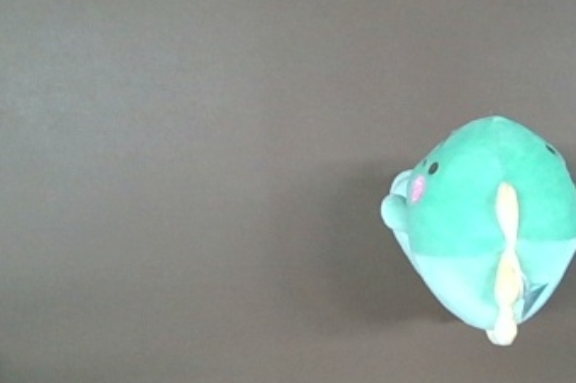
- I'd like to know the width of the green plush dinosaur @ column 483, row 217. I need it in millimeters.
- Roughly 105mm.
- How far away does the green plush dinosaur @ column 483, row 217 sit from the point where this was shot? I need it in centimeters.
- Roughly 36.3cm.
